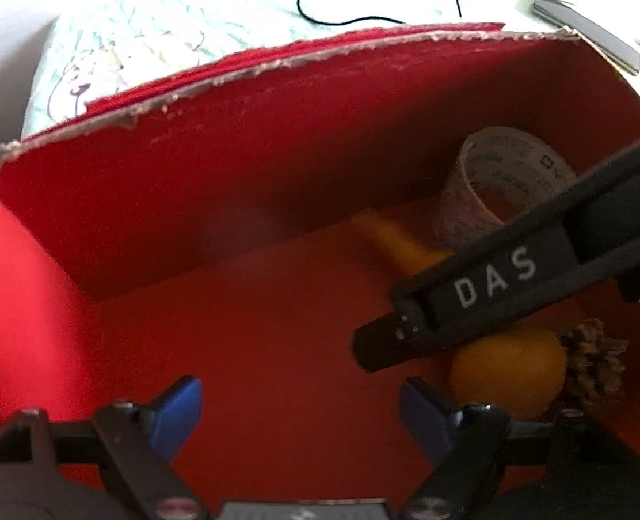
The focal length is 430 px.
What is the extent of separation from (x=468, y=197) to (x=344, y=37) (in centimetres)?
10.2

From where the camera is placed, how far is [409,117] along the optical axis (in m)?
0.197

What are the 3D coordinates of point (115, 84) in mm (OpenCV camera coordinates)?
(-176, -155, 321)

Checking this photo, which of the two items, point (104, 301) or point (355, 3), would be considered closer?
point (104, 301)

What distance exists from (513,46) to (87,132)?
7.44 inches

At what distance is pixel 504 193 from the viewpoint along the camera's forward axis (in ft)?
0.889

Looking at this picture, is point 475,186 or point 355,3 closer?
point 475,186

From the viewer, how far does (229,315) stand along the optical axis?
22.8cm

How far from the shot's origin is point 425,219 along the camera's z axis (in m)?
0.262

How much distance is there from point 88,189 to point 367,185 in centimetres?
14.6

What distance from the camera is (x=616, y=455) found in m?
0.067

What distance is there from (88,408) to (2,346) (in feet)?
0.221

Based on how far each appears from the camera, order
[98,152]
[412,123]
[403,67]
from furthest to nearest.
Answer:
[412,123] → [403,67] → [98,152]

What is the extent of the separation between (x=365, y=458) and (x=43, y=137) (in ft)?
0.653

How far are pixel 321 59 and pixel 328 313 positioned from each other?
0.440 ft

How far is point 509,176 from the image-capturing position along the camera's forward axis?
0.259 meters

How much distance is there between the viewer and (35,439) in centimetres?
7.1

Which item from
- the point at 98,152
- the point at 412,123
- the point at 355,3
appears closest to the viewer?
the point at 98,152

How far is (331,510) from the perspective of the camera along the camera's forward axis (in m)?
0.059

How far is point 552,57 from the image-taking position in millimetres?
188

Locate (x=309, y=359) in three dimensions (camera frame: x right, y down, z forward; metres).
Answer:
(-0.005, 0.052, 0.219)

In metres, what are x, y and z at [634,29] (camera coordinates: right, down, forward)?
(0.532, -0.395, 0.497)
